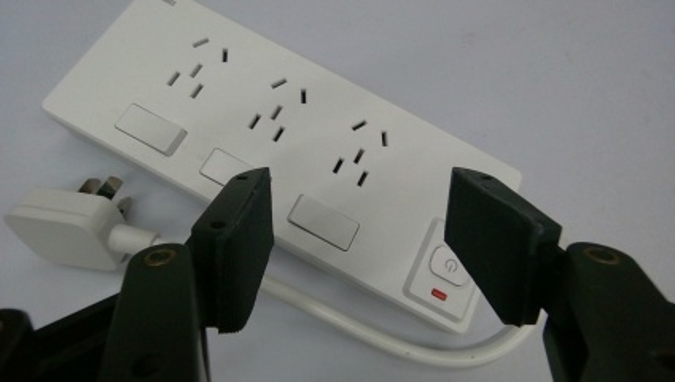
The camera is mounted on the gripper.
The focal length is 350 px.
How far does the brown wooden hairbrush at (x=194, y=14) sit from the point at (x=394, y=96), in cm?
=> I can't answer that: there isn't a brown wooden hairbrush in the photo.
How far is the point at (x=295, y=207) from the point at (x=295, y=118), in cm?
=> Somewhere around 4.4 centimetres.
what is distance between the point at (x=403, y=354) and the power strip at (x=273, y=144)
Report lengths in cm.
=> Approximately 11.3 centimetres.
